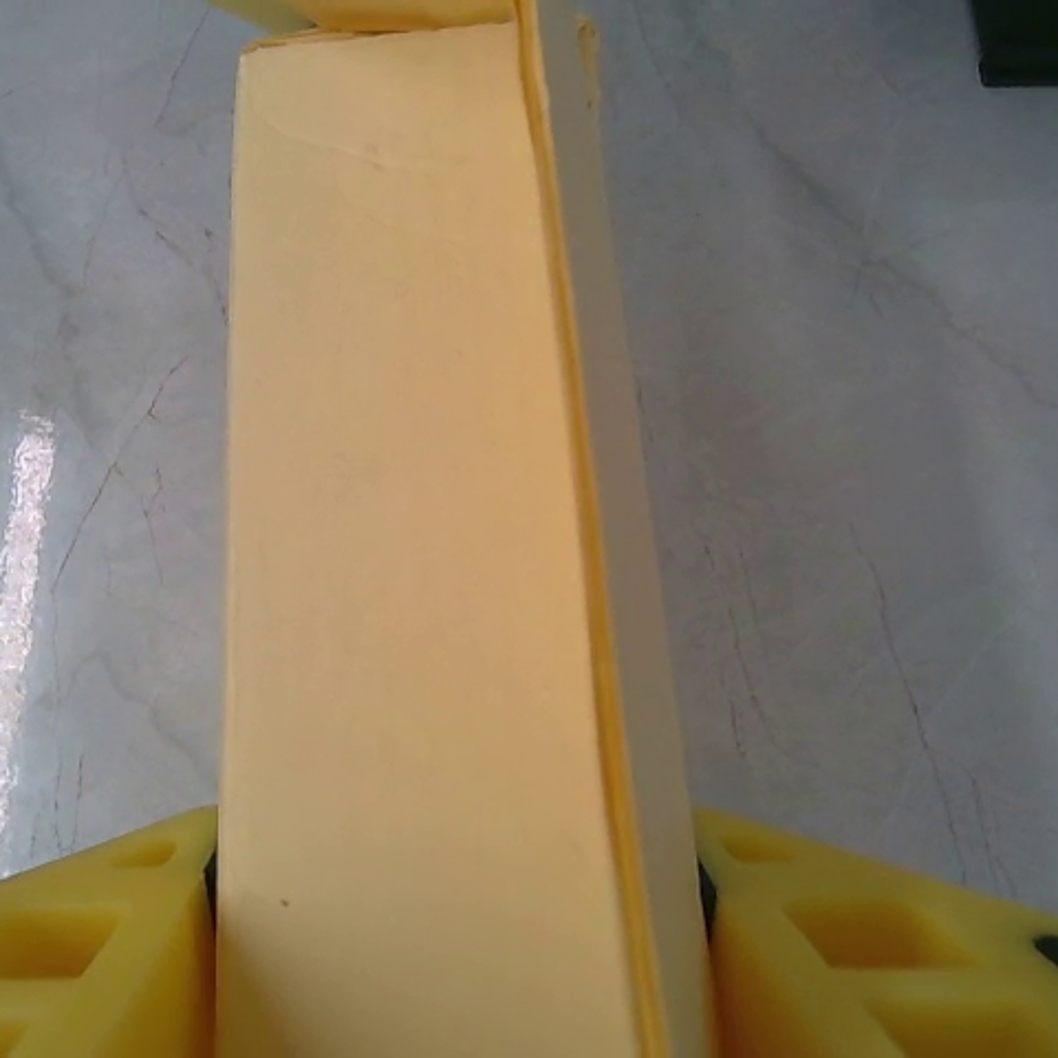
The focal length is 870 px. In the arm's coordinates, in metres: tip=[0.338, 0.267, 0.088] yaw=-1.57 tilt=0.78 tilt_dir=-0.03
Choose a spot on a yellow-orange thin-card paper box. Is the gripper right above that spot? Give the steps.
Yellow-orange thin-card paper box: at (459, 869)
Going straight down, the gripper lands at: (451, 858)
Gap right in the image ≈ 0.000 m
Gap up in the image ≈ 0.000 m
Image right, in the arm's axes = (cos(yaw), sin(yaw)) = (cos(-1.57), sin(-1.57)) = (0.001, -1.000)
Image up, in the arm's axes = (-sin(yaw), cos(yaw)) = (1.000, 0.001)
Move = gap right · image right + gap up · image up = 0.000 · (0.001, -1.000) + 0.000 · (1.000, 0.001) = (0.000, 0.000) m
Goal = tip + move = (0.338, 0.267) + (0.000, 0.000) = (0.338, 0.267) m
Length of the move = √(0.000² + 0.000²) = 0.000 m
Lined up (within 0.02 m)? 0.000 < 0.02, so yes
